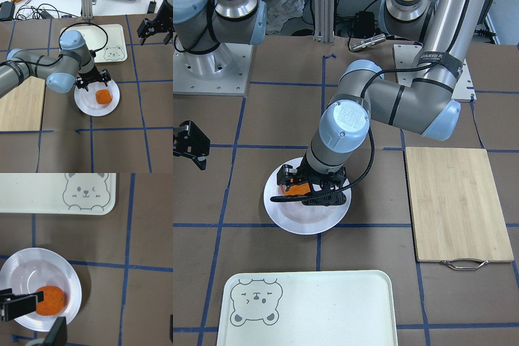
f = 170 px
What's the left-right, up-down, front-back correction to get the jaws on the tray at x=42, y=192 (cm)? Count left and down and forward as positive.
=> [16.7, -19.1, 28.1]
